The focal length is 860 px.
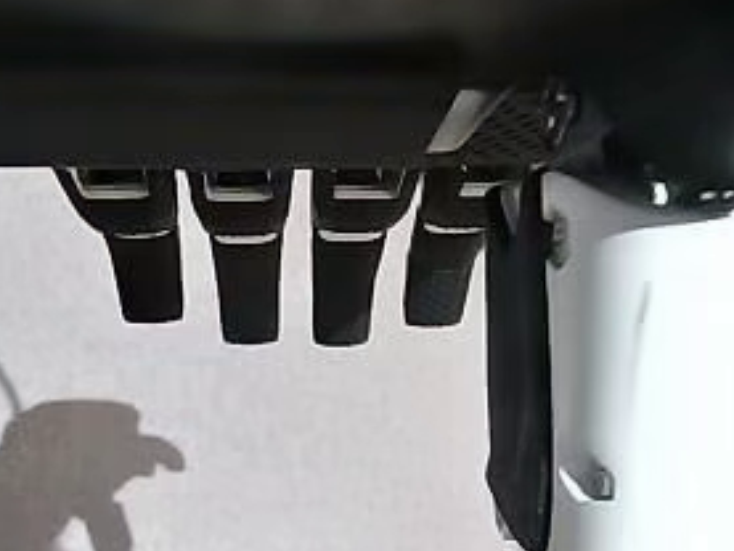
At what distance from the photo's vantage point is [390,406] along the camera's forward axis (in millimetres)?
675

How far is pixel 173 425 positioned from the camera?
0.60m

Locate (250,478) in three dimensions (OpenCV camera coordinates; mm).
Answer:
(-86, 148, 609)

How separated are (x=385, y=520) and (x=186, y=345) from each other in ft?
0.66

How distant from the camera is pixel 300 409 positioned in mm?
643

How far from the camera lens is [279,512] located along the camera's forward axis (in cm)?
60.9

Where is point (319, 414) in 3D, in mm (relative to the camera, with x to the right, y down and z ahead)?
(-37, 107, 648)

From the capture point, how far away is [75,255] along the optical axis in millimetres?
608

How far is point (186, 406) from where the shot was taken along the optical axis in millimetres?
606

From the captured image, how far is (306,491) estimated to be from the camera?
622 millimetres

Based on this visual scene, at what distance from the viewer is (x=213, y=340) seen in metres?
0.63

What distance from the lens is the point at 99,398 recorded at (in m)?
0.58

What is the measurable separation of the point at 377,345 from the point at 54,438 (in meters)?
0.26

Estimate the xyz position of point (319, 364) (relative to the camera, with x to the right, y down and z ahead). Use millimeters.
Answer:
(-38, 69, 661)
